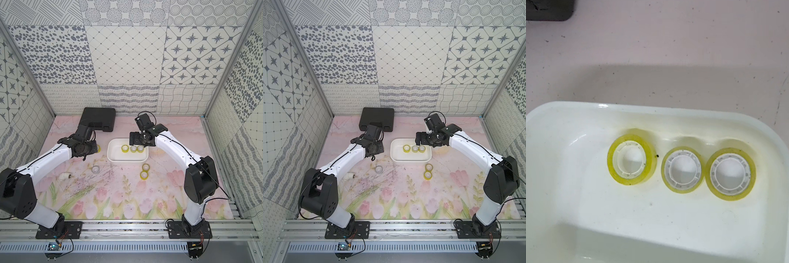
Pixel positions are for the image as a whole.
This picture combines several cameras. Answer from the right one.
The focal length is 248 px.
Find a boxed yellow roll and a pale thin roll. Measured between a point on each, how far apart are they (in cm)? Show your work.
Boxed yellow roll: pixel (631, 182), depth ≈ 24.7 cm
Pale thin roll: pixel (667, 175), depth ≈ 24.7 cm
Gap in the image plane ≈ 3.6 cm
Depth gap = 24.7 - 24.7 = 0.0 cm
Straight-line distance = sqrt(gap in the image plane^2 + depth gap^2) = sqrt(3.6^2 + 0.0^2) = 3.6 cm
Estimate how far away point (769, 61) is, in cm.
24.4
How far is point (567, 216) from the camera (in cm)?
28.4
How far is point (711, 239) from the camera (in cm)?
24.4
